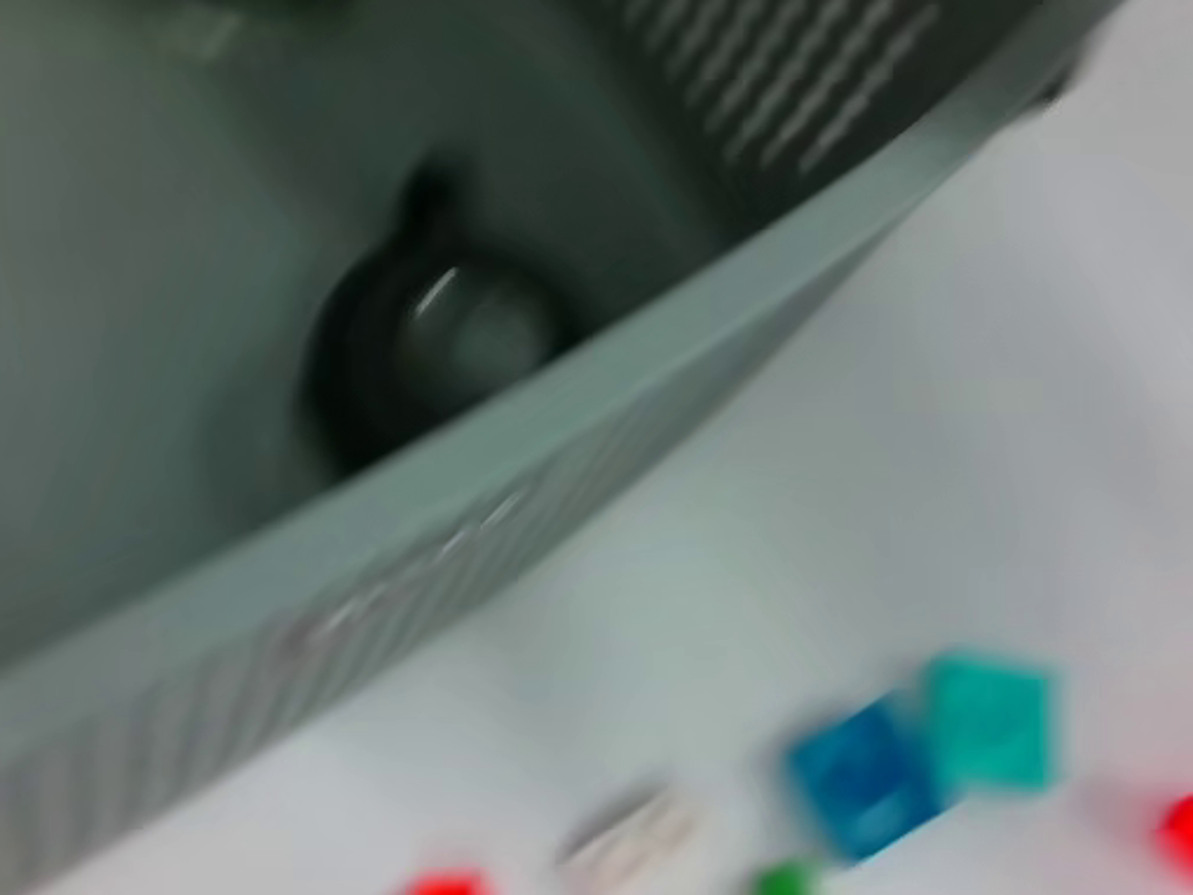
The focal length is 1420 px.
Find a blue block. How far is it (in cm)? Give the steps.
Pixel: (861, 774)
Opposite edges: (835, 725), (901, 835)
Size in pixels = sqrt((901 - 835)^2 + (835 - 725)^2) = 128 px
Actual size ≈ 3.1 cm
Depth = focal length * actual size / size in pixels = 1420 * 3.1 / 128 = 34.4 cm
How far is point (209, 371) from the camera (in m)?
0.369
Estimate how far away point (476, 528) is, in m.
0.259
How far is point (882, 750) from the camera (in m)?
0.361
